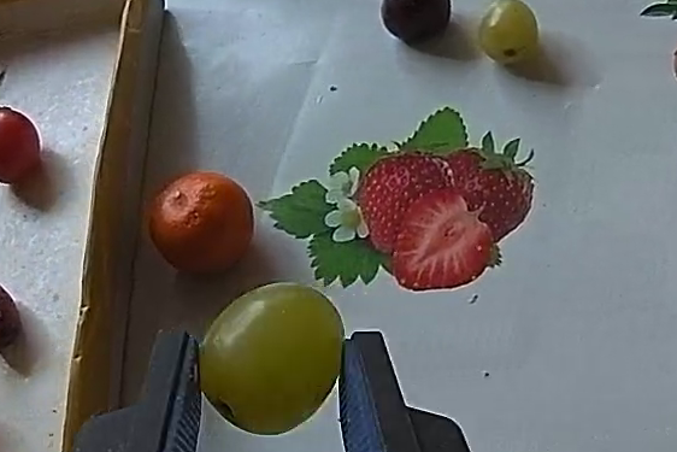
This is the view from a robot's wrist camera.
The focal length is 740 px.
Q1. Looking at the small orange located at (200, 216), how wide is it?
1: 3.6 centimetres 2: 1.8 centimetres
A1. 1

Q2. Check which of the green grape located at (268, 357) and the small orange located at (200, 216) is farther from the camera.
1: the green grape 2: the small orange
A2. 2

